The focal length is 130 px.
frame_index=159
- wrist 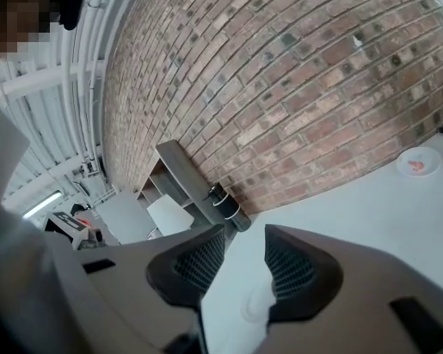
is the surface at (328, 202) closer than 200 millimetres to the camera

no

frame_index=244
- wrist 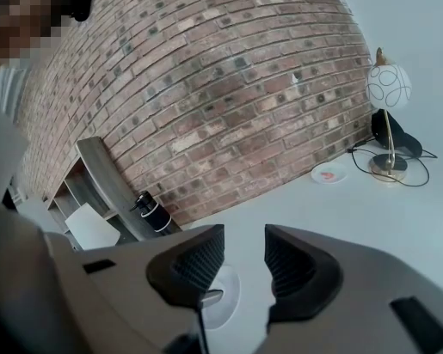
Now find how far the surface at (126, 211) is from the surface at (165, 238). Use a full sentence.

Between the surface at (165, 238) and the surface at (126, 211), the distance is 587 millimetres.

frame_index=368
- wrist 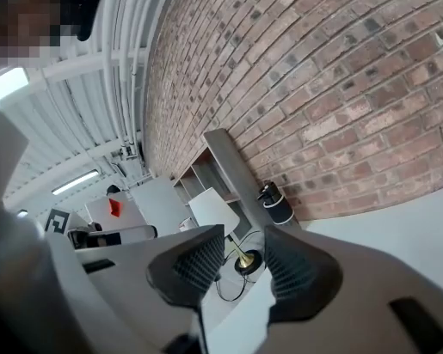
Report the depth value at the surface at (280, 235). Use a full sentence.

In camera coordinates, the surface at (280, 235) has a depth of 89 millimetres.

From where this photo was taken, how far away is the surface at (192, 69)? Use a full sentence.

Looking through the camera, the surface at (192, 69) is about 599 millimetres away.

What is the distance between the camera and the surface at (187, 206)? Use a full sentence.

From the viewpoint of this photo, the surface at (187, 206) is 1260 millimetres away.

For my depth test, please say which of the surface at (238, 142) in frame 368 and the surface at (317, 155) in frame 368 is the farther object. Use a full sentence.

Of the surface at (238, 142) in frame 368 and the surface at (317, 155) in frame 368, the more remote from the camera is the surface at (238, 142) in frame 368.

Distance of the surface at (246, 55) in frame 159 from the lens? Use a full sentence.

Looking through the camera, the surface at (246, 55) in frame 159 is about 317 millimetres away.

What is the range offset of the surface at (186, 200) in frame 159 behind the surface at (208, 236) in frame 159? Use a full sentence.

The surface at (186, 200) in frame 159 is farther from the camera than the surface at (208, 236) in frame 159 by 760 millimetres.

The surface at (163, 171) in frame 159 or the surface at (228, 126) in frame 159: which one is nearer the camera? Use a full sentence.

Of the surface at (163, 171) in frame 159 and the surface at (228, 126) in frame 159, the one in front from the camera's view is the surface at (228, 126) in frame 159.

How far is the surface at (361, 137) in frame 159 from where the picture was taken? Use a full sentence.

The distance from the camera to the surface at (361, 137) in frame 159 comes out to 251 millimetres.

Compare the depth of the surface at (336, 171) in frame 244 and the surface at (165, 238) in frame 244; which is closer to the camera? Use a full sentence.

In the comparison between the surface at (336, 171) in frame 244 and the surface at (165, 238) in frame 244, the closer to the camera is the surface at (165, 238) in frame 244.

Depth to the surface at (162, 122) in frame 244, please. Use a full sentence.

From where the picture was taken, the surface at (162, 122) in frame 244 is about 455 millimetres away.

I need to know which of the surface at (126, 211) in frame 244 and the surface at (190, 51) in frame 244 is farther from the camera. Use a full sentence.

Between the surface at (126, 211) in frame 244 and the surface at (190, 51) in frame 244, the object deeper in the scene is the surface at (126, 211) in frame 244.

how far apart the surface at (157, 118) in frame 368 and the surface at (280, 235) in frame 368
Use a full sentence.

The distance from the surface at (157, 118) in frame 368 to the surface at (280, 235) in frame 368 is 1630 millimetres.

